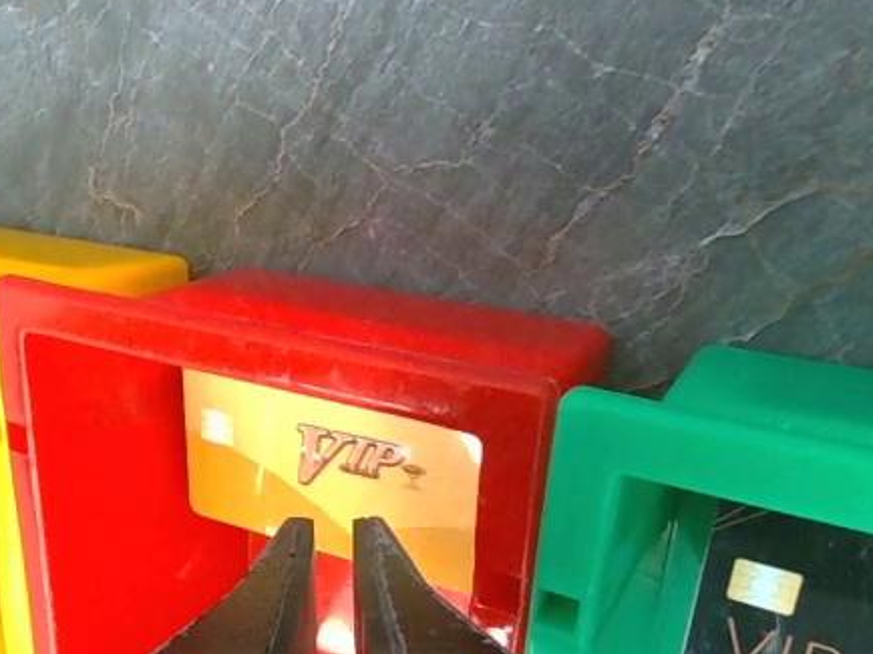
### camera to the orange credit card distance pls
About 209 mm

### need to line the fingers up with the orange credit card, which way, left or right?
Left

